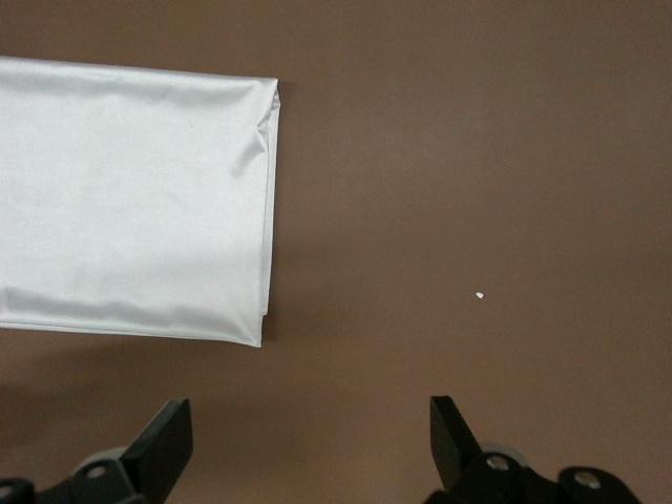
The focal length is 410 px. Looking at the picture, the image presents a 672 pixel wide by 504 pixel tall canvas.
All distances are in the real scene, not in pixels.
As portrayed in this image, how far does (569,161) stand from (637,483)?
1.627 ft

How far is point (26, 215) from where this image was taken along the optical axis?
0.536m

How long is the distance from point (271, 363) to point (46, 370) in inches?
12.49

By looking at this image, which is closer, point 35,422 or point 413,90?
point 413,90

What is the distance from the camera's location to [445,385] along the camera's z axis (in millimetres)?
583

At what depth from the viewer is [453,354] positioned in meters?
0.577

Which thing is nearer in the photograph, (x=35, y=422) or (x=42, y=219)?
(x=42, y=219)

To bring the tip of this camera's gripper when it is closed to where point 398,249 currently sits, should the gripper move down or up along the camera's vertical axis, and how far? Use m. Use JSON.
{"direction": "up", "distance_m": 0.066}

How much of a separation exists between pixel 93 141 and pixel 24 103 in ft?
0.316

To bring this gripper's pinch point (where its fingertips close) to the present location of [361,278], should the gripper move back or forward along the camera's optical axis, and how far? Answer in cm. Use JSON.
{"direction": "forward", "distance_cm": 39.6}

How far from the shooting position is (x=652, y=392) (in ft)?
1.935

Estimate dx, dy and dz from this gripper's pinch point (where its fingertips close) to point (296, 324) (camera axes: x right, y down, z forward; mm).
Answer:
(-47, 40, 403)

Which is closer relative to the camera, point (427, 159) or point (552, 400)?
point (427, 159)

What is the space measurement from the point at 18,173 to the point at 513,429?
77.4 centimetres

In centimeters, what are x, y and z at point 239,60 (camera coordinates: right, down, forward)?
(-12.6, -24.8, 51.8)

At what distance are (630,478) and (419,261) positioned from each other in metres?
0.466

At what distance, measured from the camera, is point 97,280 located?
54.7cm

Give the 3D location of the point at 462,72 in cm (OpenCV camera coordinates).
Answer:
(16.1, -23.5, 52.6)

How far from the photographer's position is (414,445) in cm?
59.5

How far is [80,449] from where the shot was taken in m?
0.586

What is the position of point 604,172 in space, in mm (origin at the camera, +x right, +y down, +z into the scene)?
(361, -110, 546)

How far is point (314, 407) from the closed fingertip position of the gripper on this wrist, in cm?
45.1

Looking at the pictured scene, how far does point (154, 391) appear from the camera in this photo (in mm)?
575

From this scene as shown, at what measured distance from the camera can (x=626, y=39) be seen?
0.523 metres

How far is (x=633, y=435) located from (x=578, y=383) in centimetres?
12.1
